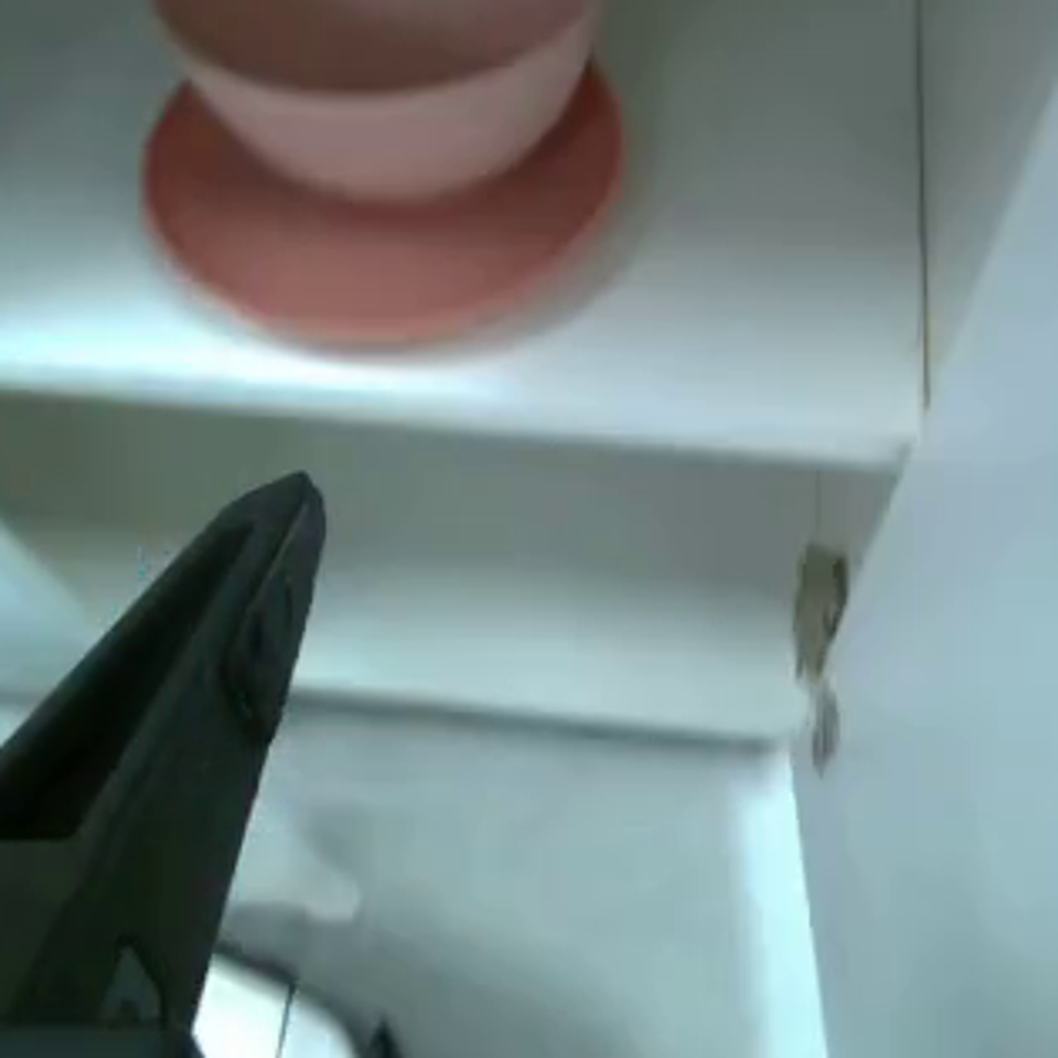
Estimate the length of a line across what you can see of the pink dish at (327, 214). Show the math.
Actual span ≈ 14.8 cm
Edge pixels: (157, 222), (610, 203)
Span in pixels = √((610 − 157)² + (222 − 203)²) = 453 px
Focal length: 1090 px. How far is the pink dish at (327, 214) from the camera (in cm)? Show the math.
Depth = focal length × actual span / span in pixels = 1090 × 14.8 / 453 = 35.6 cm
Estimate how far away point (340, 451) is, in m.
0.632
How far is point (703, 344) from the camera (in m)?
0.345
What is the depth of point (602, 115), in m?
0.373
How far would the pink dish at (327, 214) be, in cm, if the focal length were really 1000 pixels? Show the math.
Depth = focal length × actual span / span in pixels = 1000 × 14.8 / 453 = 32.7 cm
